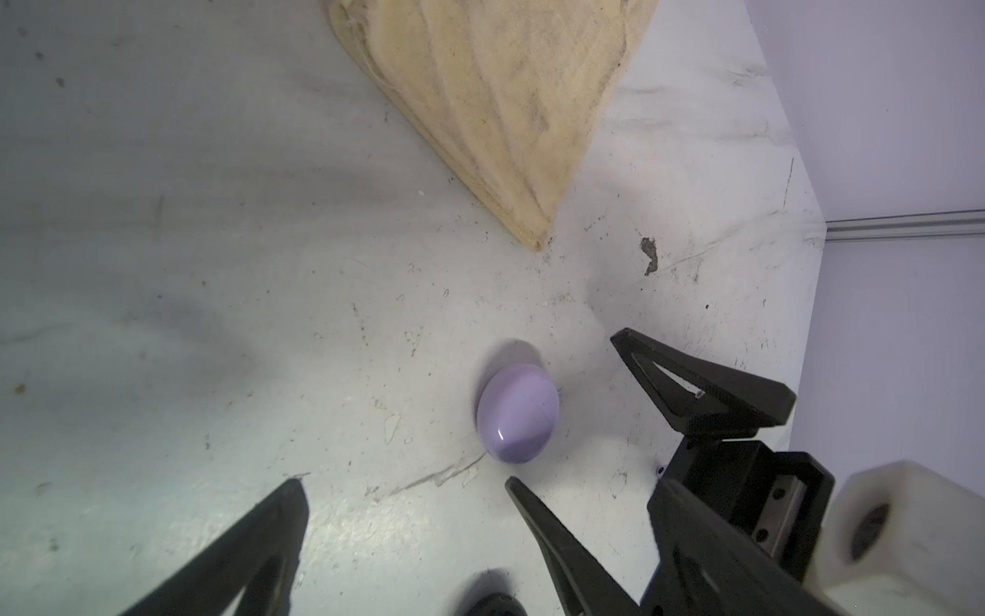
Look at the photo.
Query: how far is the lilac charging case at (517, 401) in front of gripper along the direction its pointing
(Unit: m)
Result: 0.077
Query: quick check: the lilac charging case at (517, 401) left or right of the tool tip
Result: right
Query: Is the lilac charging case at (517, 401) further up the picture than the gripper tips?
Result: yes
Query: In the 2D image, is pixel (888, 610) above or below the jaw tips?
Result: below
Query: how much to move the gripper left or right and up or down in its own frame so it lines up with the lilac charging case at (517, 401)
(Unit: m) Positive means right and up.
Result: [0.019, -0.035]
